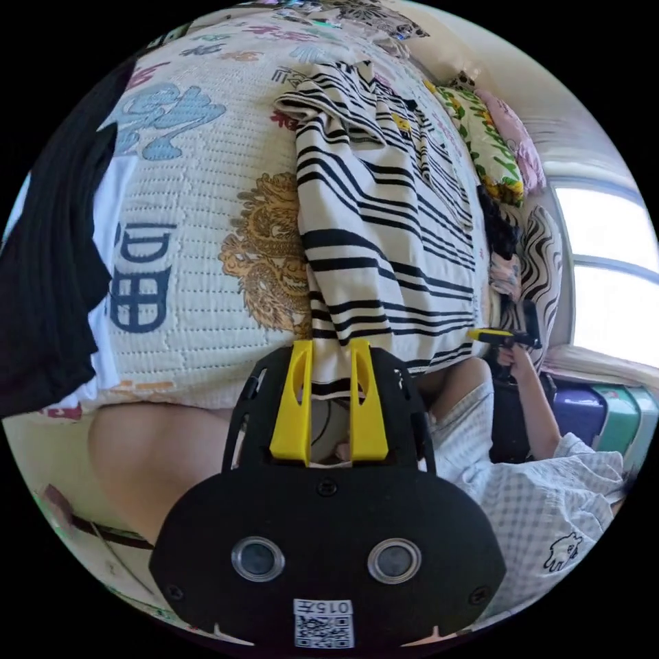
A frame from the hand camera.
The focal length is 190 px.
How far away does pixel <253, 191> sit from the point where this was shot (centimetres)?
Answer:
about 14.6 cm
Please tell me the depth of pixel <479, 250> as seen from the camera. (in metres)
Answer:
about 0.536 m
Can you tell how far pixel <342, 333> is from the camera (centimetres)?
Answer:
about 17.6 cm
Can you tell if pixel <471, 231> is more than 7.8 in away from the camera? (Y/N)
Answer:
Y
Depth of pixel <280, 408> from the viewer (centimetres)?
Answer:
about 7.7 cm
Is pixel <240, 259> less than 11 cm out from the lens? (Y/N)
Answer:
N
